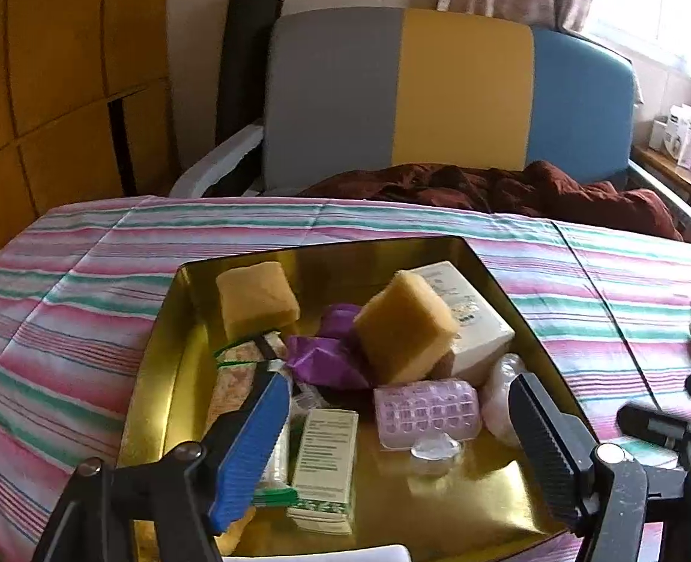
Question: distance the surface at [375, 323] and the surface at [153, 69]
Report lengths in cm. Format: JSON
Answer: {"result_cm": 134.5}

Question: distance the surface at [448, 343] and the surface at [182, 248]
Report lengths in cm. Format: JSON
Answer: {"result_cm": 36.6}

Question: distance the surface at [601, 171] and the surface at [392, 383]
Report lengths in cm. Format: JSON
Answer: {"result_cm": 105.7}

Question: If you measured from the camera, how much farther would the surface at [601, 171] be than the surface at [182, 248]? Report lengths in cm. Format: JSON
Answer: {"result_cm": 43.5}

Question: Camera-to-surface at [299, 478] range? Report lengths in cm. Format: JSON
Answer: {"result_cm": 17.9}

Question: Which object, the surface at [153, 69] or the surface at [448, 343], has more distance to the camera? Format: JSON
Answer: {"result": "surface at [153, 69]"}

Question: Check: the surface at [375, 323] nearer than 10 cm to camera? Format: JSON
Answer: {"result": false}

